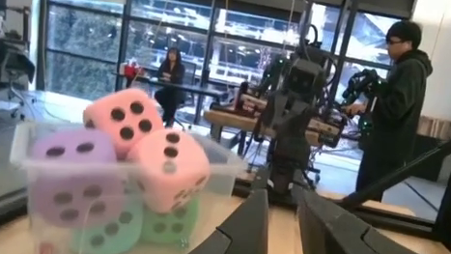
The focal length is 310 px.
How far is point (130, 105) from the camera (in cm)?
41.4
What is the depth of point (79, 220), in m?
0.319
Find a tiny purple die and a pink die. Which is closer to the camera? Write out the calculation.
Tiny purple die: pixel (78, 198), depth ≈ 30.6 cm
Pink die: pixel (169, 154), depth ≈ 38.5 cm
Comparison: 30.6 < 38.5
Closer: tiny purple die
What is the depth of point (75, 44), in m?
4.756
